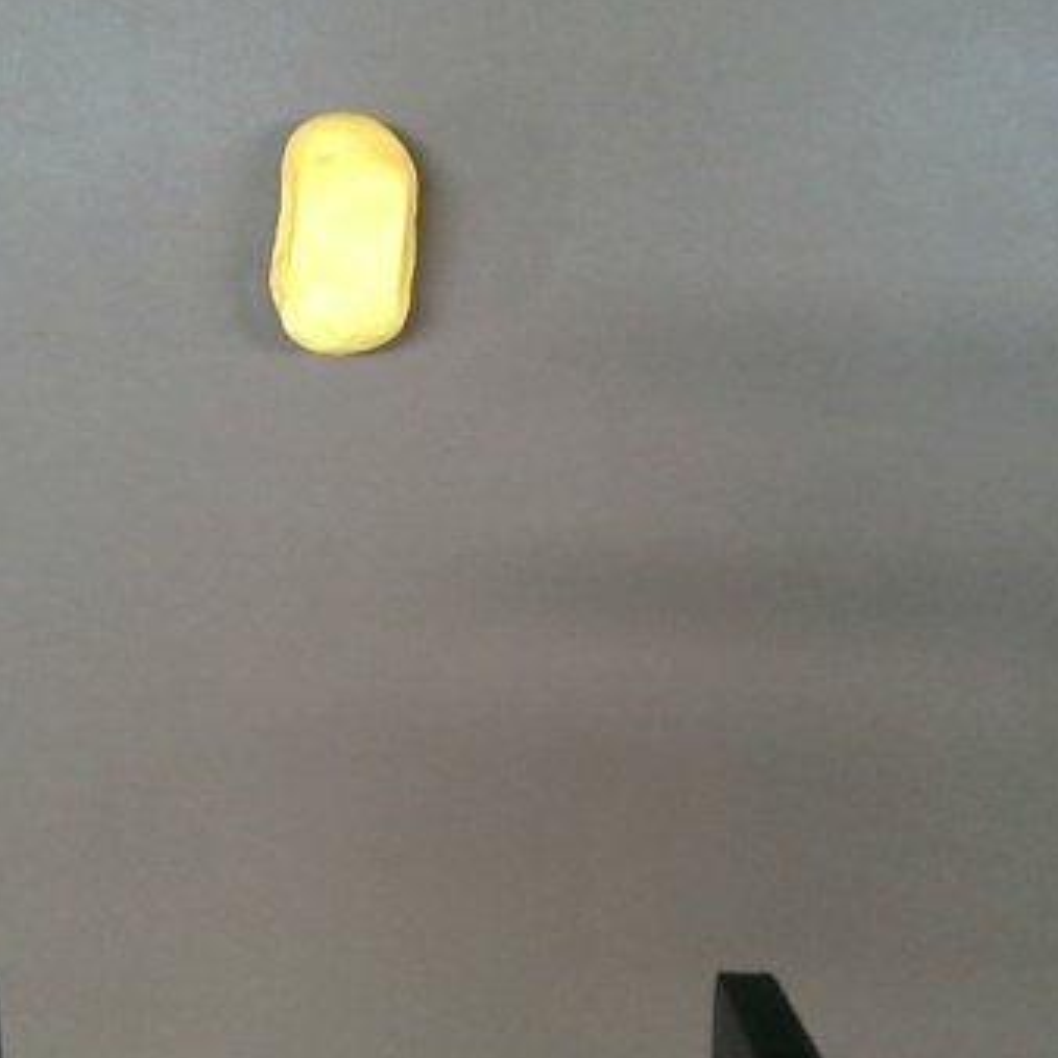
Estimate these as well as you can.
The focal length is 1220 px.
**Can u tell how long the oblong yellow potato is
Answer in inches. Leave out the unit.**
3.5

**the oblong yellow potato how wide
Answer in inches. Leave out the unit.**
2.1

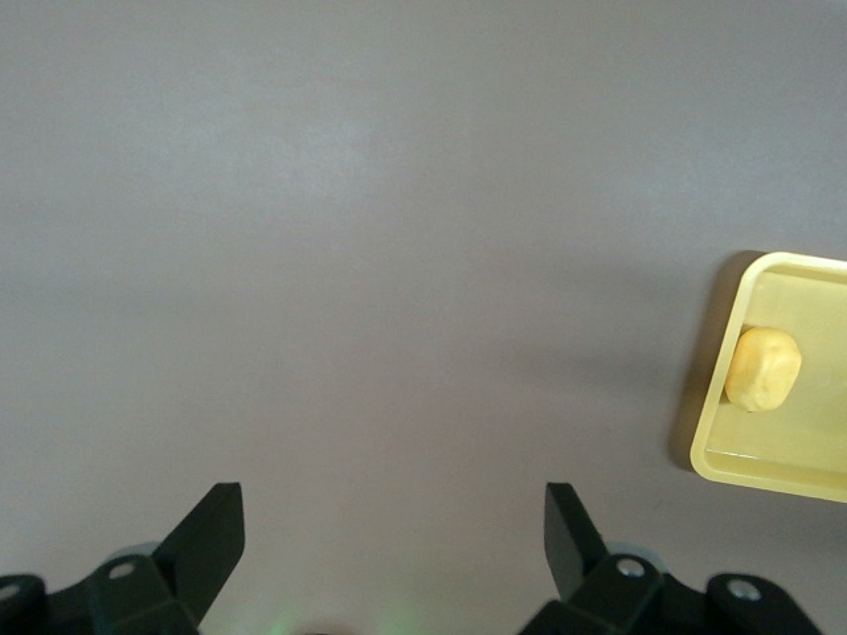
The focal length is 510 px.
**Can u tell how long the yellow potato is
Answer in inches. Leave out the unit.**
3.5

